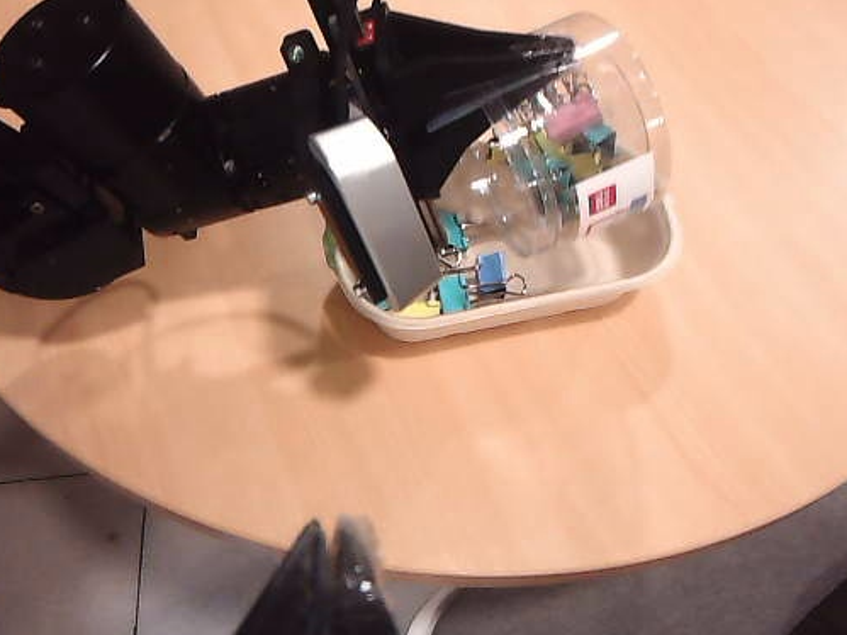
### What is the distance that the fingertips are from the beige tray at (649, 267)?
1: 16.9cm
2: 51.6cm
3: 35.5cm
4: 24.5cm
3

### Left or right of the claw is the jar at (576, 150)?
1: right
2: left
1

### How far does the TCP still need to travel forward to reach the level of the jar at (576, 150)?
1: 88.9cm
2: 24.4cm
3: 12.8cm
4: 46.6cm
2

